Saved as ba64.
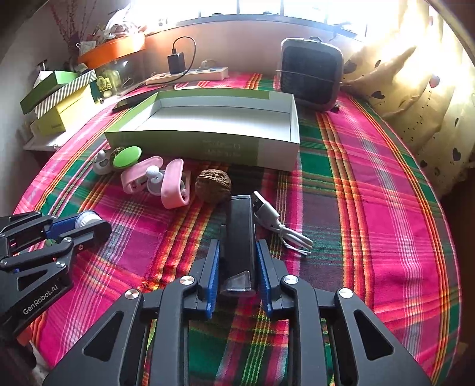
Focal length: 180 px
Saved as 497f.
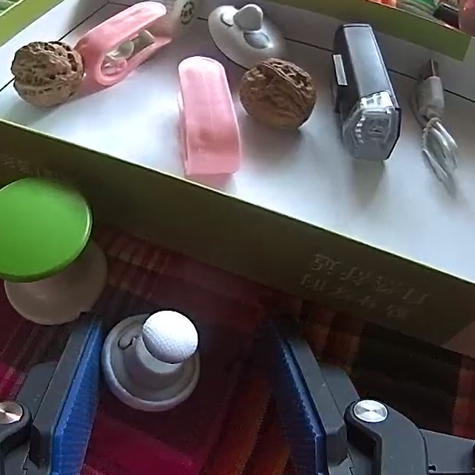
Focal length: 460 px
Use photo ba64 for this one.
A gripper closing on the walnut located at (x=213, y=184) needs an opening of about 3 centimetres.
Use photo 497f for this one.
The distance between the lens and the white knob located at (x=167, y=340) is 10 centimetres.
